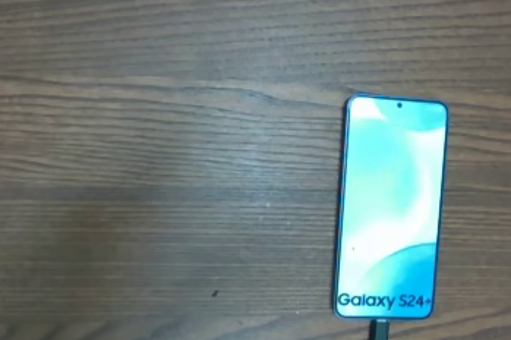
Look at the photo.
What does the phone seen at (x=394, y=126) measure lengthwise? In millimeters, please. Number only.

156

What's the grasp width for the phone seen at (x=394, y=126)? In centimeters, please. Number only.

7.4

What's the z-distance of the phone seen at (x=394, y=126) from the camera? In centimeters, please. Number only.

33.4

